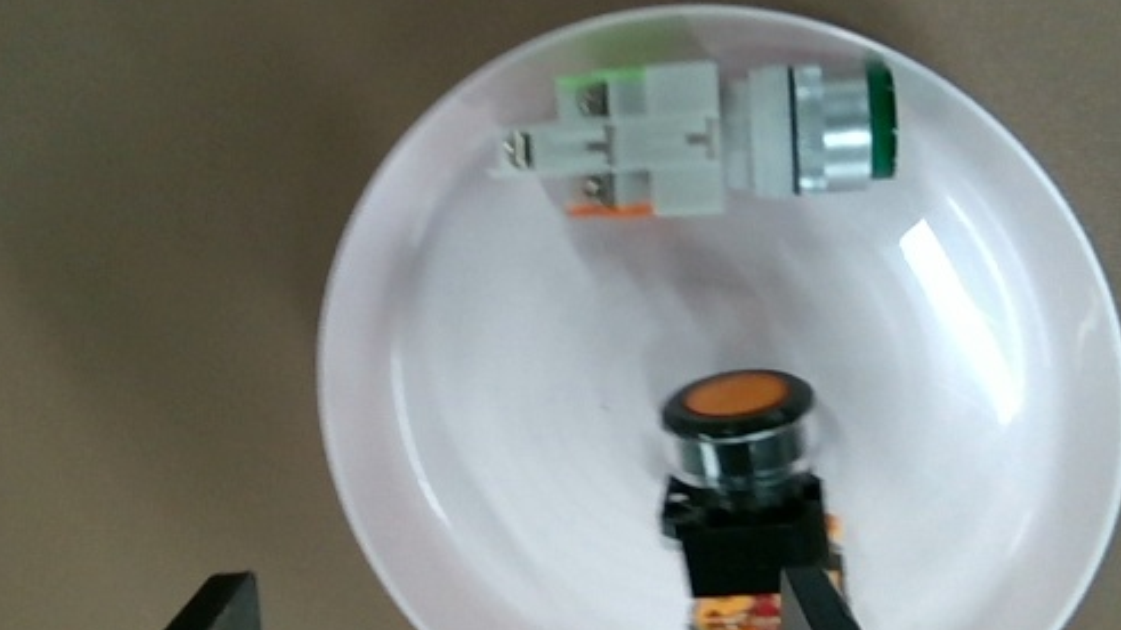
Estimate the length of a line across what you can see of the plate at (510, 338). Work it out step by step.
Actual size ~ 18.4 cm
Edges: (350, 517), (1090, 249)
Apparent size = sqrt((1090 - 350)**2 + (517 - 249)**2) = 787 px
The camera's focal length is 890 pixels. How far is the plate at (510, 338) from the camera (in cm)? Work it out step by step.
Depth = focal length * actual size / apparent size = 890 * 18.4 / 787 = 20.8 cm
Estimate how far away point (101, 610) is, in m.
0.28
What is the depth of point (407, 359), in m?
0.23
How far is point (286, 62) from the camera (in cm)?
23.2
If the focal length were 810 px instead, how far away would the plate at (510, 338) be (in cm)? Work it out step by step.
Depth = focal length * actual size / apparent size = 810 * 18.4 / 787 = 18.9 cm
